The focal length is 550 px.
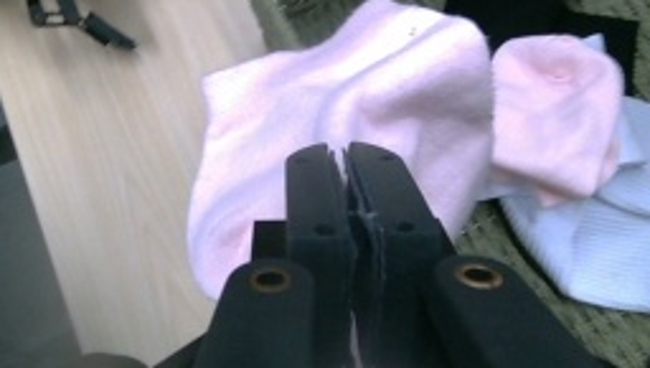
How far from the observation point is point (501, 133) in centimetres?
30.9

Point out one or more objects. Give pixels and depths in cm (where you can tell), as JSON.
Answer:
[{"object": "pale blue sock", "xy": [628, 234], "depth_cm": 32.5}, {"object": "pink sock", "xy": [351, 107]}]

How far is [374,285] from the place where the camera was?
0.084 m

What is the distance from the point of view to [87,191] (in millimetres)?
382

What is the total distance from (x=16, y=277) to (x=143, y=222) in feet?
0.569

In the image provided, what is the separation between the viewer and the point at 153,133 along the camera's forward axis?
15.27 inches

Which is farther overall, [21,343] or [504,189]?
[21,343]

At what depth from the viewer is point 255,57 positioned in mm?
391

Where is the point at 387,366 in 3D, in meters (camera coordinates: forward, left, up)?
(0.085, -0.009, -0.027)

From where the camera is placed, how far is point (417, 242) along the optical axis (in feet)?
0.261

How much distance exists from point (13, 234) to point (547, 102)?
16.93 inches

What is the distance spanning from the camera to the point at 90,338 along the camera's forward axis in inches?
14.05

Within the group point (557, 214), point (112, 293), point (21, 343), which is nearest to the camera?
point (557, 214)

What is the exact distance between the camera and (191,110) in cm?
38.8

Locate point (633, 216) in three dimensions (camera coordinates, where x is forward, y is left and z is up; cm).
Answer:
(32.4, -17.4, -1.8)

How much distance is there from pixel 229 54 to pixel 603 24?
25.0 centimetres

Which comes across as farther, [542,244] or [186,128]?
[186,128]

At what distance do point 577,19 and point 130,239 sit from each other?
329 mm
